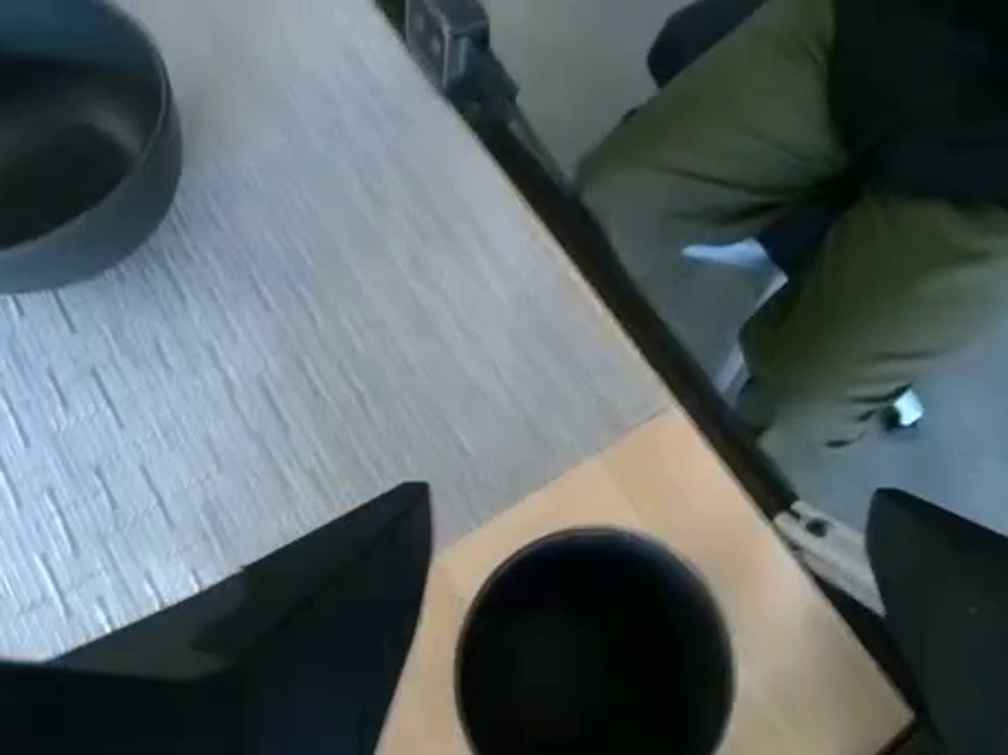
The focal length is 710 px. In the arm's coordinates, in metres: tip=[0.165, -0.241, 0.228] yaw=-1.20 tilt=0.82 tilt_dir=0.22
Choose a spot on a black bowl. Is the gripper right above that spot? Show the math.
Black bowl: at (36, 130)
Spot straight below the gripper: (544, 676)
Gap right in the picture ≈ -0.267 m
Gap up in the picture ≈ 0.250 m
Picture right, in the arm's axes = (cos(yaw), sin(yaw)) = (cos(-1.20), sin(-1.20)) = (0.362, -0.932)
Picture up, in the arm's axes = (-sin(yaw), cos(yaw)) = (0.932, 0.362)
Move = gap right × picture right + gap up × picture up = -0.267 × (0.362, -0.932) + 0.250 × (0.932, 0.362) = (0.136, 0.339) m
Target = tip + move = (0.165, -0.241) + (0.136, 0.339) = (0.301, 0.098) m
Distance to move = √(0.136² + 0.339²) = 0.365 m
Lined up (within 0.02 m)? 0.365 ≥ 0.02, so no
